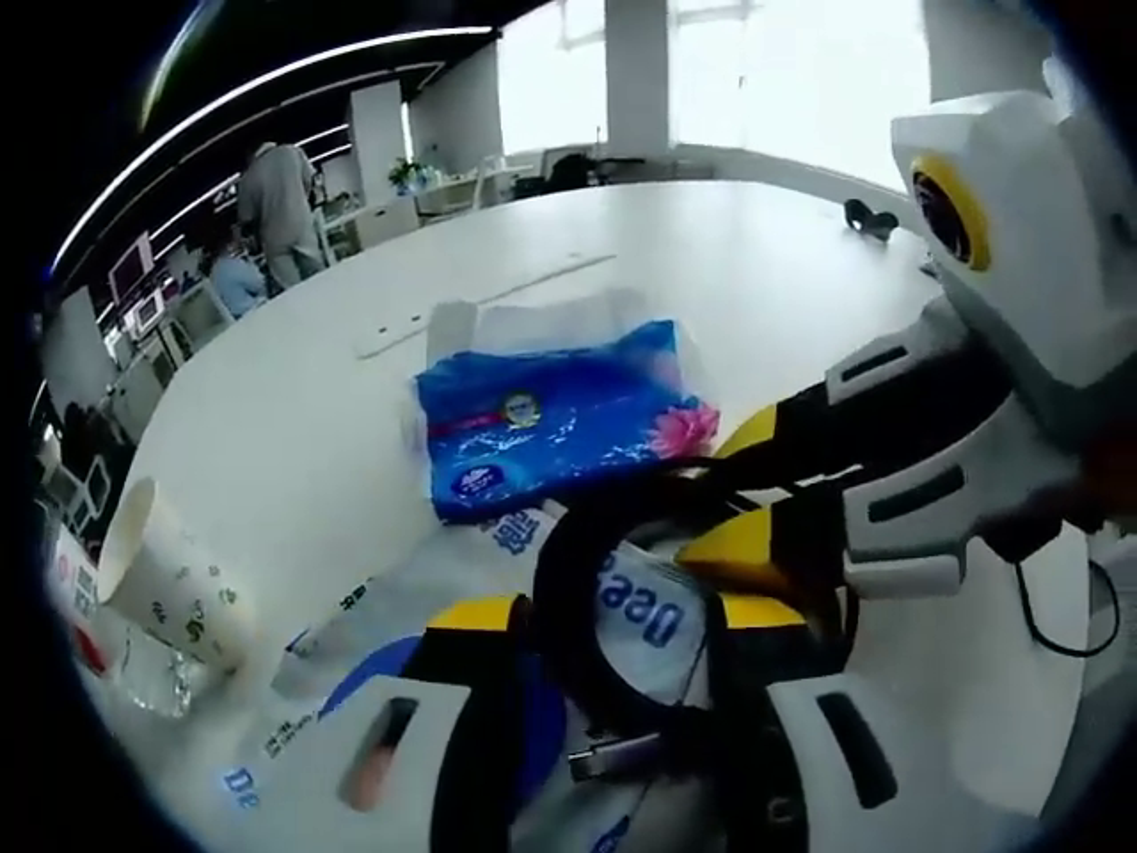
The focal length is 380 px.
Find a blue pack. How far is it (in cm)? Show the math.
Location: (530, 425)
Opposite edges: (429, 449), (678, 370)
Apparent size = sqrt((678 - 429)**2 + (449 - 370)**2) = 261 px
Real size ~ 12.1 cm
Distance from the camera = focal length * real size / apparent size = 380 * 12.1 / 261 = 17.6 cm
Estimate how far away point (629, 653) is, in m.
0.105
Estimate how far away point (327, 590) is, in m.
0.123
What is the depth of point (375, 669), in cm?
9.0
